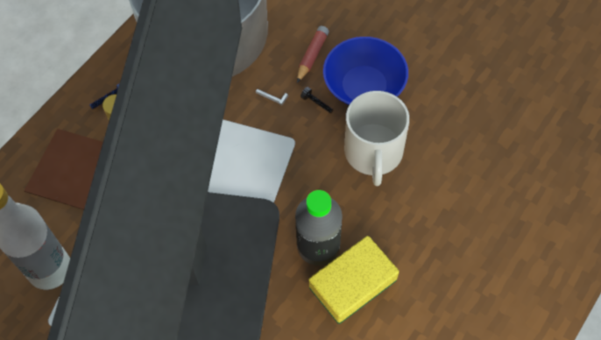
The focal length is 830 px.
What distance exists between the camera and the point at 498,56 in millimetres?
1273

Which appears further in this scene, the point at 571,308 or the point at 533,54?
the point at 533,54

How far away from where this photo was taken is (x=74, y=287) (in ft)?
1.890

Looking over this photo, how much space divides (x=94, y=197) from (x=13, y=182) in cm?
63.3

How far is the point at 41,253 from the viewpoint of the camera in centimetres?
102.3

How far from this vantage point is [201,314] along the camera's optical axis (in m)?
1.078

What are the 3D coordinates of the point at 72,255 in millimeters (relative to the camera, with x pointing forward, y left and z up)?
(585, 160, -60)

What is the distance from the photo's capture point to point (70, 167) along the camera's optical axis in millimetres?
1190

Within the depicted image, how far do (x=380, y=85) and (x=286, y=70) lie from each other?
0.474 ft

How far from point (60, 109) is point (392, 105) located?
49.3cm

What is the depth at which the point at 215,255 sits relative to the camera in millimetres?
1116

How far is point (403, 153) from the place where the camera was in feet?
3.924

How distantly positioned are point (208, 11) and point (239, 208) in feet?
1.067

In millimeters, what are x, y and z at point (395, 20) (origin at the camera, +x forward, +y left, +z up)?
(1307, -149, 235)

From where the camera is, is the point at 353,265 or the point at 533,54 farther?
the point at 533,54

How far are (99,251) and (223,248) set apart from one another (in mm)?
503

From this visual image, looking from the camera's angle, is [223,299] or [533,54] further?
[533,54]

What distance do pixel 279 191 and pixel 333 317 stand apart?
0.653ft

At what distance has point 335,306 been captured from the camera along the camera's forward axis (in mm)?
1056

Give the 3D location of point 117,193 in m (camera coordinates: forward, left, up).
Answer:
(0.652, 0.143, -0.018)

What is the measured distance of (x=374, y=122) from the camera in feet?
3.971
